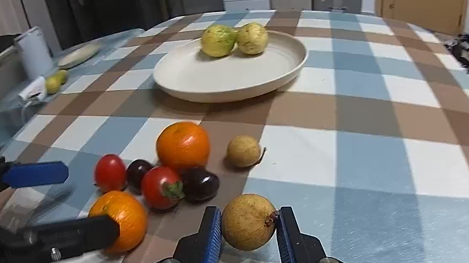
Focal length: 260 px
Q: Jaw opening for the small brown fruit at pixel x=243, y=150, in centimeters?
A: 2.6 cm
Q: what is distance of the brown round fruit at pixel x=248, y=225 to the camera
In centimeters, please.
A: 11.8 cm
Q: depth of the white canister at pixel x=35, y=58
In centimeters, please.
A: 80.3 cm
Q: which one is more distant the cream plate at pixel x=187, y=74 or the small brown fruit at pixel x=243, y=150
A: the cream plate
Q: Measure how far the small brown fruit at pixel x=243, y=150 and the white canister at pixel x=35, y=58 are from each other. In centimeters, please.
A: 118.1 cm
